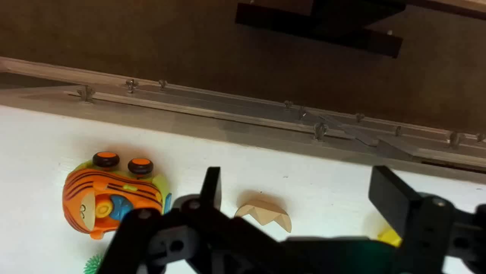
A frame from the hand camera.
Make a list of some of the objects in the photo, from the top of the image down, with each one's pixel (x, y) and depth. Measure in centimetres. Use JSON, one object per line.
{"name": "orange toy car", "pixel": [97, 196], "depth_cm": 30.9}
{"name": "yellow object", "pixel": [104, 207], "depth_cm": 31.7}
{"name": "tan zigzag-edged object", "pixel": [264, 212], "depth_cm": 35.4}

